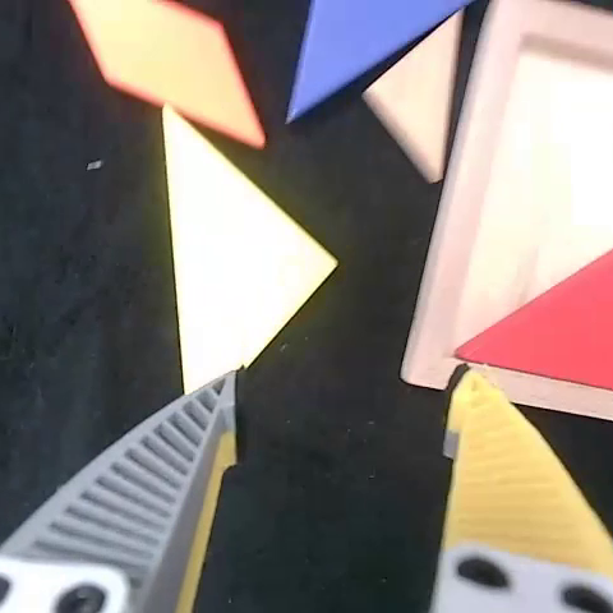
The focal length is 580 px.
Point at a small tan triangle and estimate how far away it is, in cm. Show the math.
Location: (419, 102)
Edge pixels: (369, 87), (451, 97)
Apparent size = √((451 − 369)² + (97 − 87)²) = 83 px
Real size ≈ 2.5 cm
Depth = focal length × real size ÷ apparent size = 580 × 2.5 ÷ 83 = 17.5 cm
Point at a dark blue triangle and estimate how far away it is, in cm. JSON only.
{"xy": [368, 45], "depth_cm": 16.6}
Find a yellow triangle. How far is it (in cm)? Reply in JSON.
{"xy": [234, 262], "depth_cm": 17.8}
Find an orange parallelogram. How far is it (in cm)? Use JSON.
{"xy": [164, 58], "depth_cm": 16.7}
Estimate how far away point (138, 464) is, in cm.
9.8
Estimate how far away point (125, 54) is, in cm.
16.6
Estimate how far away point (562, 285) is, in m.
0.18
